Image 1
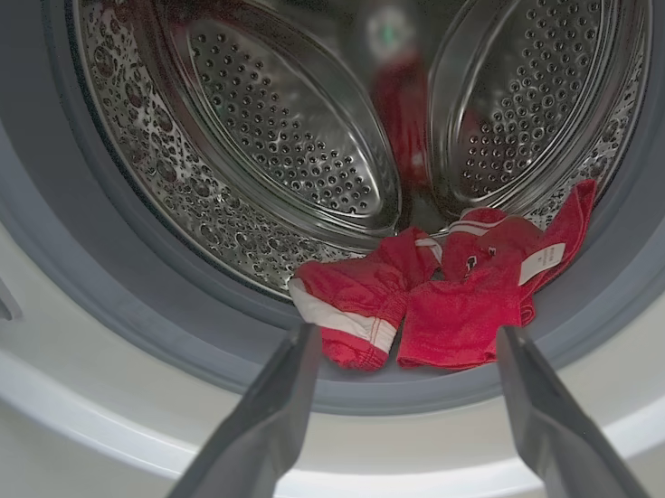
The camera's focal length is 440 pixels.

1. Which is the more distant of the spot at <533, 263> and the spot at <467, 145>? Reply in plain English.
The spot at <467, 145> is further.
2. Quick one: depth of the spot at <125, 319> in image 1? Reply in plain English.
The camera is 24.9 cm from the spot at <125, 319> in image 1.
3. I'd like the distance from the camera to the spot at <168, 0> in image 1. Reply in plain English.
Estimated at 50.1 cm.
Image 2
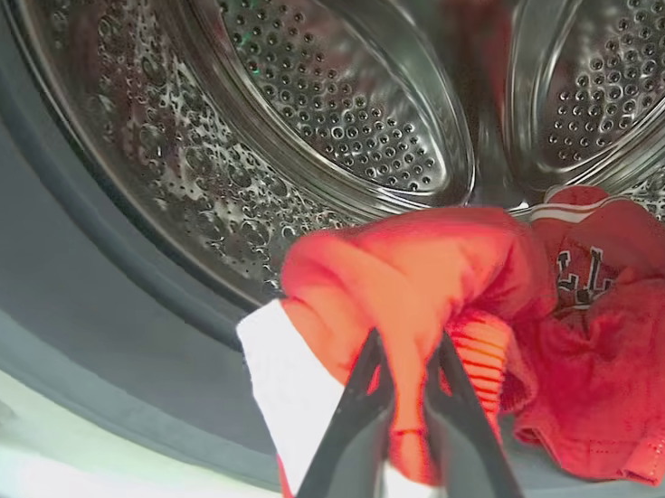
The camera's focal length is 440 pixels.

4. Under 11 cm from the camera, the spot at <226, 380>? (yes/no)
no
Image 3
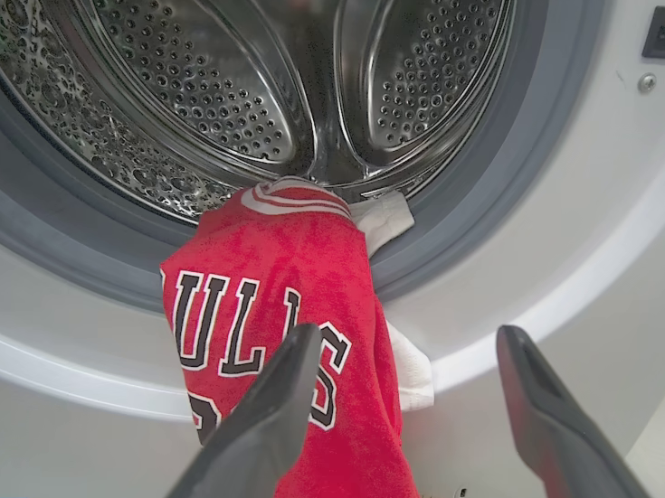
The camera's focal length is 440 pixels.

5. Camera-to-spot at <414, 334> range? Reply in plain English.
Close to 29.1 cm.
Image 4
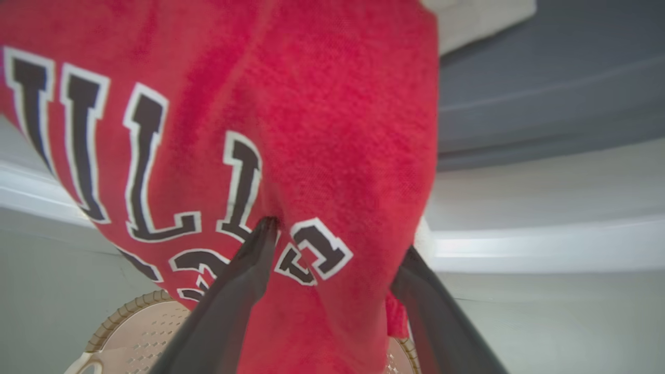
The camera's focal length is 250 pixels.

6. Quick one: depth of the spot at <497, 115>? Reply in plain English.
Roughly 8.7 cm.
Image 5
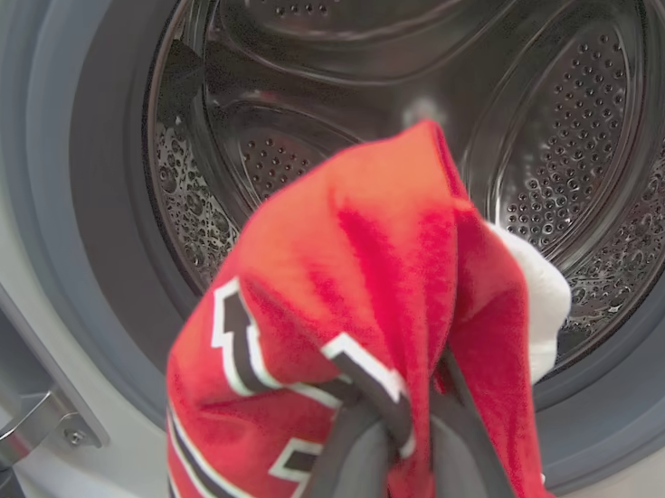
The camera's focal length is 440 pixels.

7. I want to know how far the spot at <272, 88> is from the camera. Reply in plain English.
About 50.2 cm.
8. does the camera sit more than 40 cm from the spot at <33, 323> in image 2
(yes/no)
no
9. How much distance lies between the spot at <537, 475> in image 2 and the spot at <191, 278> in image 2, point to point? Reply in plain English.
~18.6 cm
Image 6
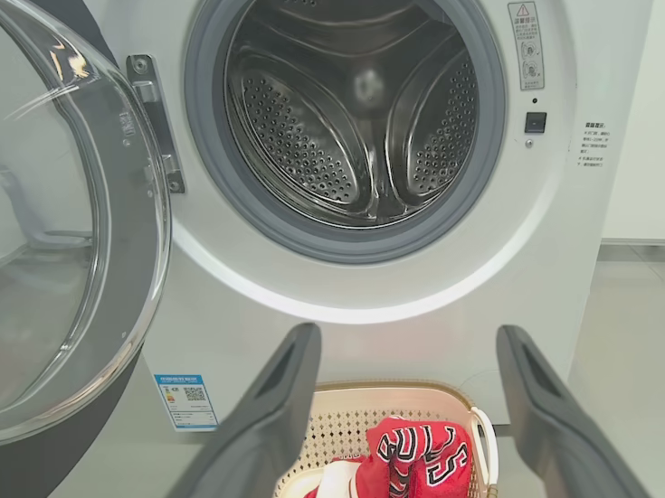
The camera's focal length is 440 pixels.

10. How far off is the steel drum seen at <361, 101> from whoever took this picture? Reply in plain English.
It's about 79.2 cm away.
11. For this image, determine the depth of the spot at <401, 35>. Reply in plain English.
73.6 cm or so.
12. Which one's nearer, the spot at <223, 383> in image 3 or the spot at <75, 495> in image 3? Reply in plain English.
the spot at <223, 383> in image 3
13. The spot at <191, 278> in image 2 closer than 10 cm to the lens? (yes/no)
no
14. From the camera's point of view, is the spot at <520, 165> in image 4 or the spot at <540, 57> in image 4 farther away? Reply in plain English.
The spot at <520, 165> in image 4 is further away.
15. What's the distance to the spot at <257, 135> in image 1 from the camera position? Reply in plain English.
About 55.7 cm.
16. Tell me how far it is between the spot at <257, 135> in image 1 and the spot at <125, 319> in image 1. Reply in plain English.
Estimated: 35.2 cm.
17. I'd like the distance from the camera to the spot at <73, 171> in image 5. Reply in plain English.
Depth: 19.3 cm.
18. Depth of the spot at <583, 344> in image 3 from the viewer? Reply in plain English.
Somewhere near 26.6 cm.
